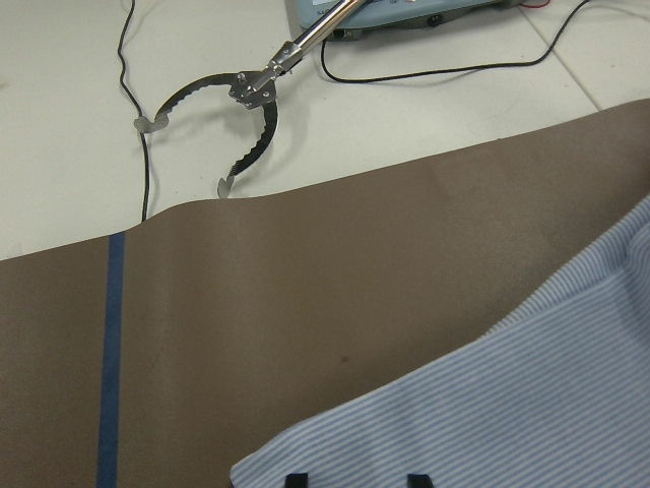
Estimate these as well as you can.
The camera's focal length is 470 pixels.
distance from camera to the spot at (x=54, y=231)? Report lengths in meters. 0.32 meters
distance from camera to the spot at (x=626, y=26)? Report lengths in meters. 0.36 meters
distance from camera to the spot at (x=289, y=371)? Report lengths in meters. 0.23 meters
